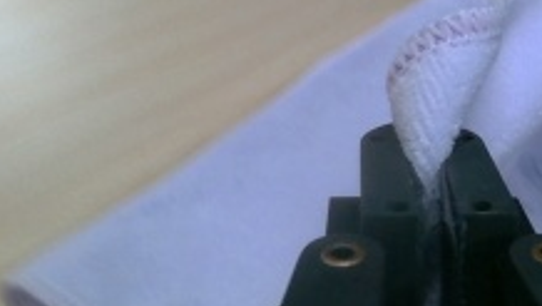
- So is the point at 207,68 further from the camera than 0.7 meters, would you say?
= No
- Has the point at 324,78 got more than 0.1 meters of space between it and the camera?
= Yes
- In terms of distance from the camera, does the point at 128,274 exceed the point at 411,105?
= Yes
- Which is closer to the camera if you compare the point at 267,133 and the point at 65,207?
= point at 65,207
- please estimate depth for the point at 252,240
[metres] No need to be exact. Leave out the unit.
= 0.26
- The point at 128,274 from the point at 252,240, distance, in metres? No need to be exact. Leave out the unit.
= 0.06
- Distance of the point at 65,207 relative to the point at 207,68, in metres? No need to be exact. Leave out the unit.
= 0.12
